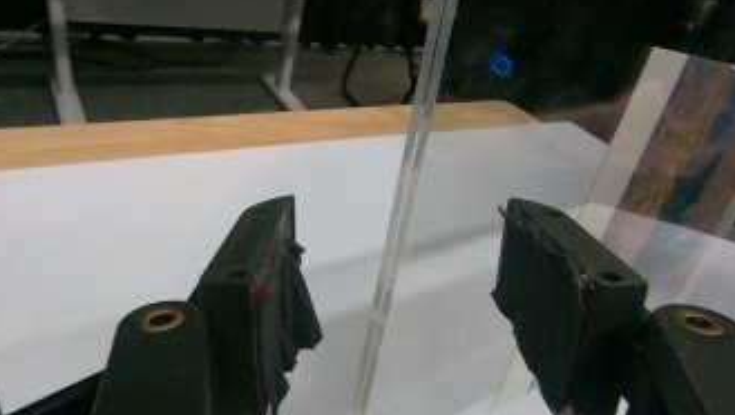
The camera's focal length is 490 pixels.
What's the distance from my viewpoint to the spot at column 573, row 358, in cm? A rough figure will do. ~8 cm
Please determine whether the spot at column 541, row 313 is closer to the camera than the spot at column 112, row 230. yes
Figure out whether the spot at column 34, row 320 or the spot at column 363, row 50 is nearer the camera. the spot at column 34, row 320
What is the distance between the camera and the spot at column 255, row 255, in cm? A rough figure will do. ~8 cm
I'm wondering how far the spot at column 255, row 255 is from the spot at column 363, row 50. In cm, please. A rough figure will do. ~267 cm
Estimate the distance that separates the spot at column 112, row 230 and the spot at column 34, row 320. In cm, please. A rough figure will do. ~7 cm
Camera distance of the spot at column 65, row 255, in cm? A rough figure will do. ~26 cm
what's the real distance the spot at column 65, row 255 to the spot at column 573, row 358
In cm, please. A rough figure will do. ~27 cm
